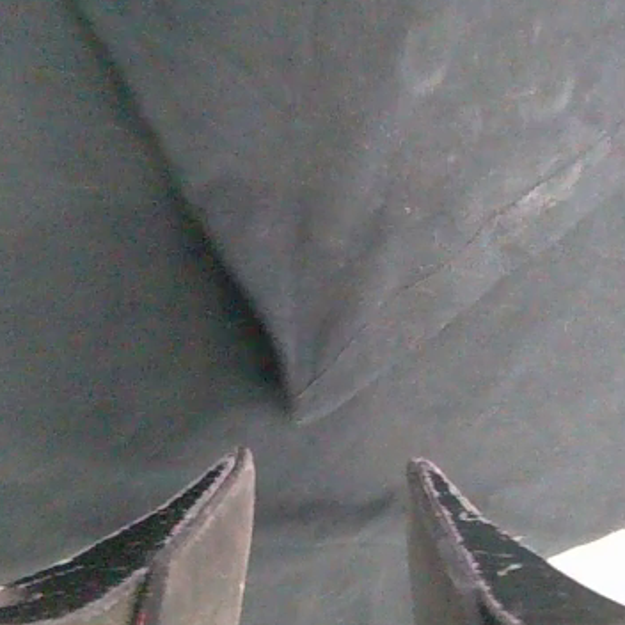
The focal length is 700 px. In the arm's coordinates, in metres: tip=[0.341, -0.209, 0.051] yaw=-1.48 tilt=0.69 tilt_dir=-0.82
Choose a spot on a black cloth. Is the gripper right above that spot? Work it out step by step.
Black cloth: pixel (569, 229)
Going straight down, the gripper lands at: (262, 408)
Error right in the picture ≈ 0.098 m
Error up in the picture ≈ 0.032 m
Picture right, in the arm's axes = (cos(yaw), sin(yaw)) = (cos(-1.48), sin(-1.48)) = (0.091, -0.996)
Picture up, in the arm's axes = (-sin(yaw), cos(yaw)) = (0.996, 0.091)
Move = error right · picture right + error up · picture up = 0.098 · (0.091, -0.996) + 0.032 · (0.996, 0.091) = (0.041, -0.095) m
Goal = tip + move = (0.341, -0.209) + (0.041, -0.095) = (0.382, -0.304) m
Length of the move = √(0.041² + (-0.095)²) = 0.103 m
Lined up (within 0.02 m)? 0.103 ≥ 0.02, so no
